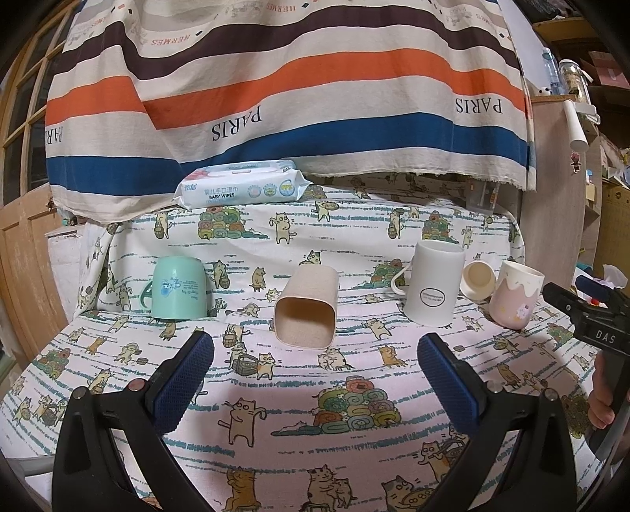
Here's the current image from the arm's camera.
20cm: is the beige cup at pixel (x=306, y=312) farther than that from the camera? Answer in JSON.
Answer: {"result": true}
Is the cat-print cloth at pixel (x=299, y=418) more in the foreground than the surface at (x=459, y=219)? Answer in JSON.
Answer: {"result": true}
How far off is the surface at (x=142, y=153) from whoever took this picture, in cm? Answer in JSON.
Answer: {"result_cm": 29.6}
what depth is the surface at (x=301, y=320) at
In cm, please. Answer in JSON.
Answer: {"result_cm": 30.3}
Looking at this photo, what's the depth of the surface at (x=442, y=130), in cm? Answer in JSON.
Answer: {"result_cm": 34.6}
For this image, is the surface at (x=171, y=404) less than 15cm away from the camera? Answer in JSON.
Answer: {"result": true}
